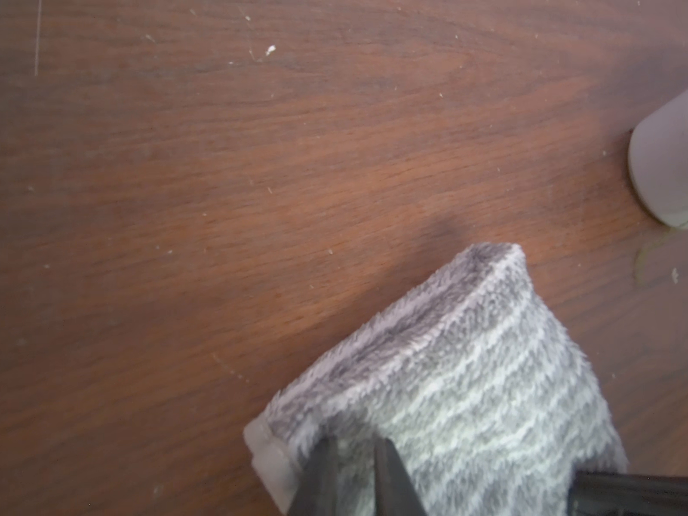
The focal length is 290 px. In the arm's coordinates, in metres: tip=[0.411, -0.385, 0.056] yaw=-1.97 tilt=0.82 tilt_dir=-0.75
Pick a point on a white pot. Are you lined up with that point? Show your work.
White pot: at (671, 170)
Spot straight below the gripper: (351, 429)
Gap right in the picture ≈ 0.211 m
Gap up in the picture ≈ 0.127 m
Picture right, in the arm's axes = (cos(yaw), sin(yaw)) = (cos(-1.97), sin(-1.97)) = (-0.389, -0.921)
Picture up, in the arm's axes = (-sin(yaw), cos(yaw)) = (0.921, -0.389)
Move = gap right × picture right + gap up × picture up = 0.211 × (-0.389, -0.921) + 0.127 × (0.921, -0.389) = (0.035, -0.244) m
Goal = tip + move = (0.411, -0.385) + (0.035, -0.244) = (0.446, -0.629) m
Distance to move = √(0.035² + (-0.244)²) = 0.246 m
Lined up (within 0.02 m)? 0.246 ≥ 0.02, so no
